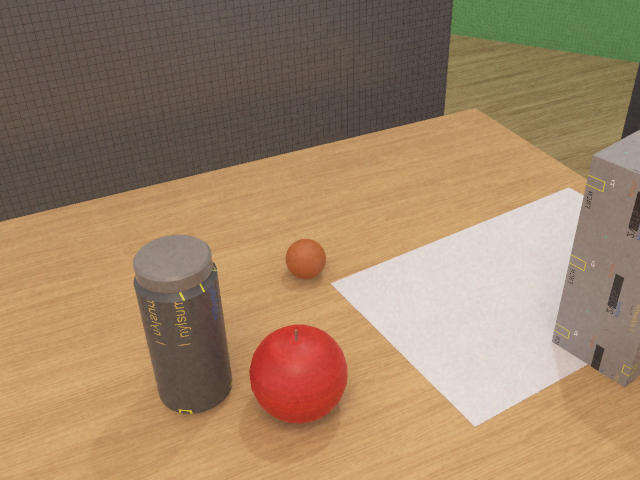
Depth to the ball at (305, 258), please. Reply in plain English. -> The ball at (305, 258) sits about 72.6 cm away.
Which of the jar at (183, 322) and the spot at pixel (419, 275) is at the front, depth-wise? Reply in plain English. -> Closer: the jar at (183, 322)
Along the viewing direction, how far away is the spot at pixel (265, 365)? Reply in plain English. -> About 56.1 cm from the camera.
